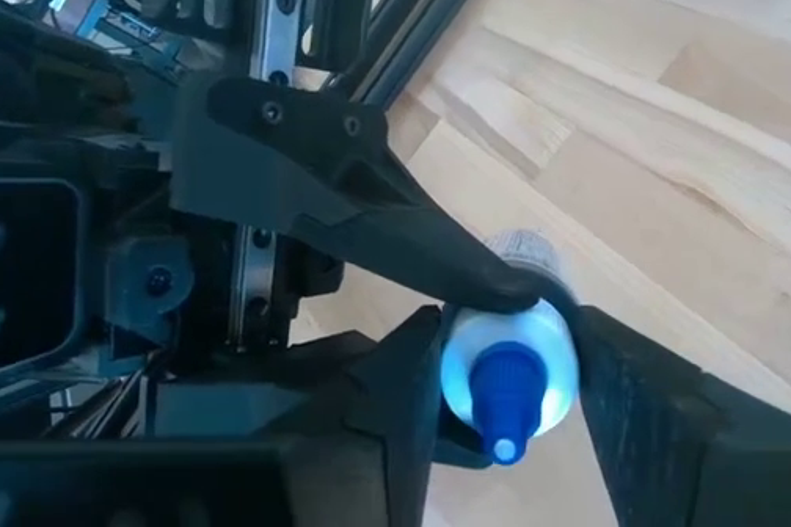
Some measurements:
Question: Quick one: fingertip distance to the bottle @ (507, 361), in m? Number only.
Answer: 0.021

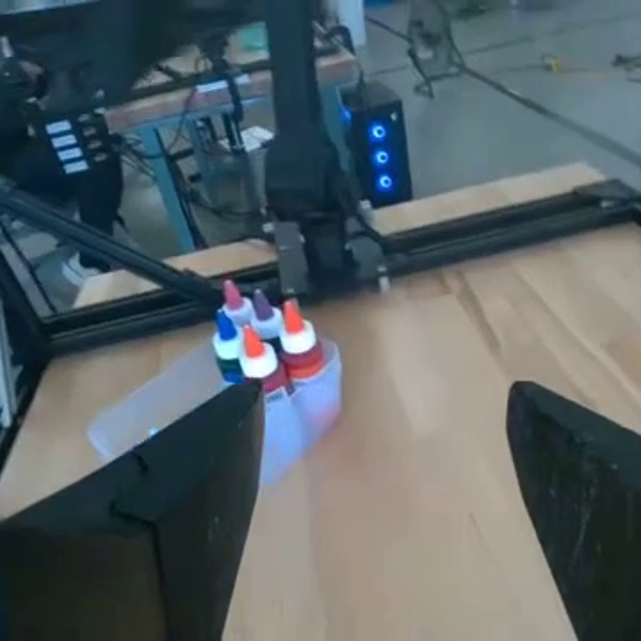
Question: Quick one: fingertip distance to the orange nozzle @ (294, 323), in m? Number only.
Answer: 0.352

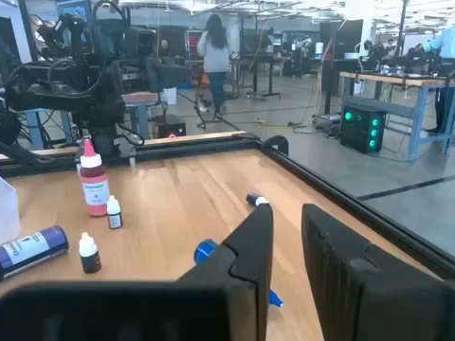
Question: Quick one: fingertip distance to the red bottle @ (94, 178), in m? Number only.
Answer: 0.435

